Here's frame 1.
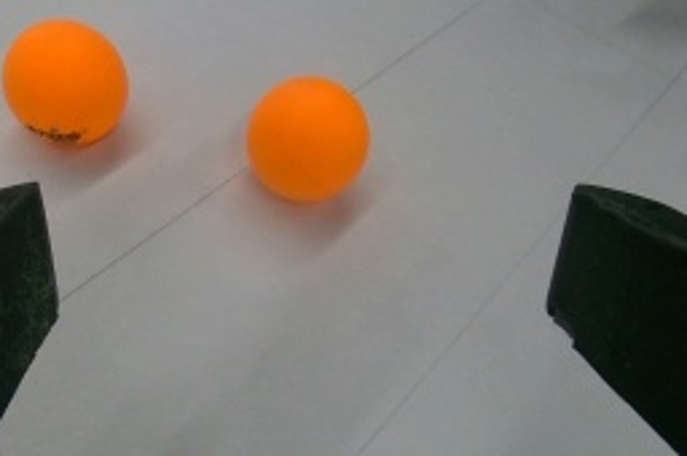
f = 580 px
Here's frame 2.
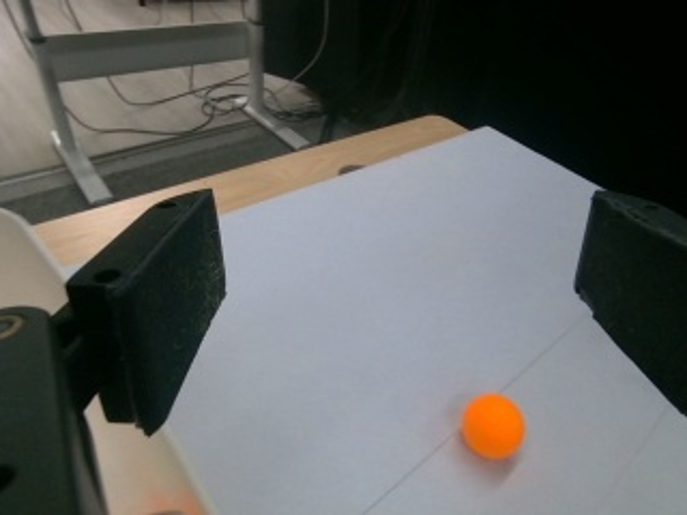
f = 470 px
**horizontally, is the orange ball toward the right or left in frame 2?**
right

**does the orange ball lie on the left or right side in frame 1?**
left

